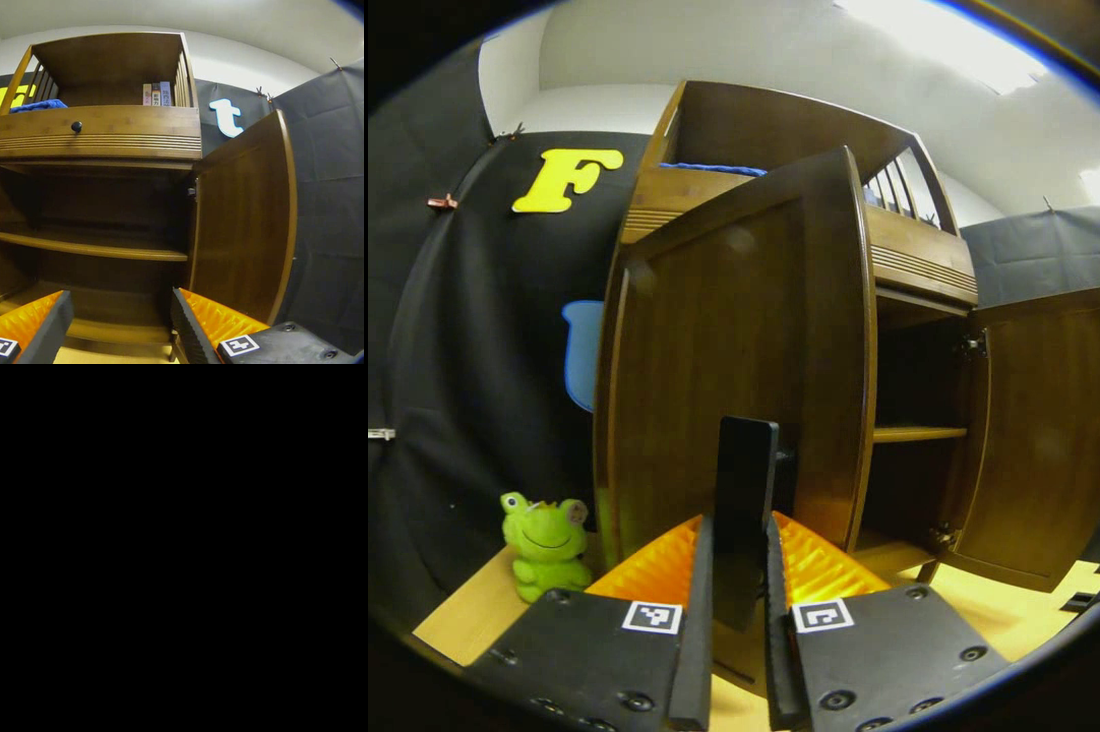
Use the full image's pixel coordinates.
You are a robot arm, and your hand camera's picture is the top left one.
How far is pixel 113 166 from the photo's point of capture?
47.1 centimetres

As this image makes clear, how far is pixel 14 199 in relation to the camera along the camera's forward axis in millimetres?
531

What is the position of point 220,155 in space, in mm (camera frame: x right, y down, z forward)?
(66, -51, 362)

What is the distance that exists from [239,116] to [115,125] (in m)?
0.959

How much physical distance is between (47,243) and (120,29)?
2.429 metres

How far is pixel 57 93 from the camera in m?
0.872

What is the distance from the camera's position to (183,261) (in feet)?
1.656

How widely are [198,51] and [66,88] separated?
140.3 centimetres

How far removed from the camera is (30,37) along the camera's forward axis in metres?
1.432

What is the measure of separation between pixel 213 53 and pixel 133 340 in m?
2.330

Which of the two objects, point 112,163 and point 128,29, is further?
point 128,29

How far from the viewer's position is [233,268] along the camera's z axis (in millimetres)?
279

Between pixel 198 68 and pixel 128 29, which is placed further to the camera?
pixel 128 29

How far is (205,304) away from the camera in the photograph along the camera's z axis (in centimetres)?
11.7

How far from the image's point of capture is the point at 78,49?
657 millimetres

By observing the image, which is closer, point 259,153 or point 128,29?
point 259,153

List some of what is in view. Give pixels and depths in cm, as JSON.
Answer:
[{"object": "blue cloth", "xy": [38, 105], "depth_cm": 49.7}, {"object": "brown wooden shoe cabinet", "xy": [93, 138], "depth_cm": 45.9}]

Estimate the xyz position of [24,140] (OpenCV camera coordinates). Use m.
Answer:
(-0.379, -0.128, 0.427)
